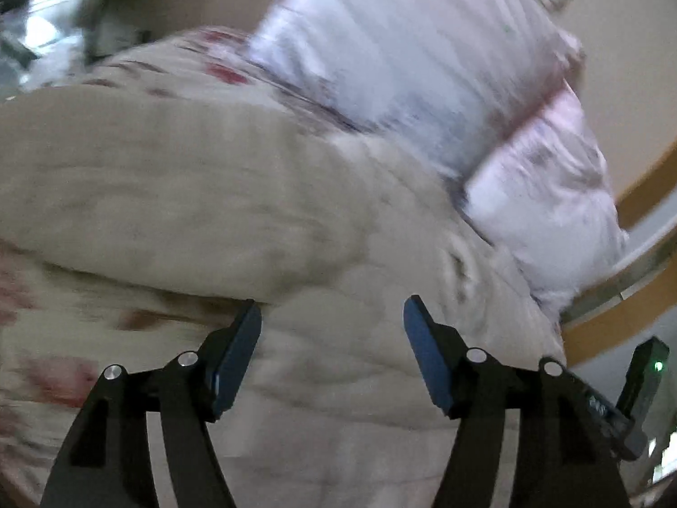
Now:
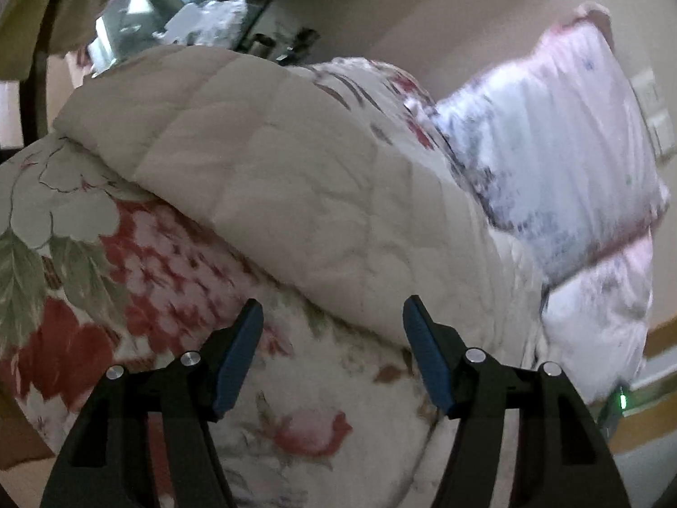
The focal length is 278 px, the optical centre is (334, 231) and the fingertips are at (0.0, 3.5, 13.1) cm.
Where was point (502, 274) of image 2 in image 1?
[356, 183]
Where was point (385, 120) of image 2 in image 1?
[170, 79]
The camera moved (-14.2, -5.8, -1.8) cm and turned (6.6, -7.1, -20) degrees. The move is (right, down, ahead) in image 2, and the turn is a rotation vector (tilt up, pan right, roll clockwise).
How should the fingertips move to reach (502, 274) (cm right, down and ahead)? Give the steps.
Match in image 1: (356, 183)
Lens distortion: too large to triangulate
Estimated depth ≈ 27.5 cm
Right of the camera ≈ 19.4 cm
Down from the camera ≈ 5.0 cm
Offset = (right, down, depth) - fingertips = (19.4, 5.0, 27.5) - (0.0, 3.5, 13.1) = (19.4, 1.5, 14.4) cm
Between the fingers? no
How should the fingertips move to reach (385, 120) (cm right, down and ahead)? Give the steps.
Match in image 1: (170, 79)
Lens distortion: too large to triangulate
Estimated depth ≈ 25.5 cm
Right of the camera ≈ 5.0 cm
Down from the camera ≈ -10.9 cm
Offset = (right, down, depth) - fingertips = (5.0, -10.9, 25.5) - (0.0, 3.5, 13.1) = (5.0, -14.4, 12.4) cm
Between the fingers? no
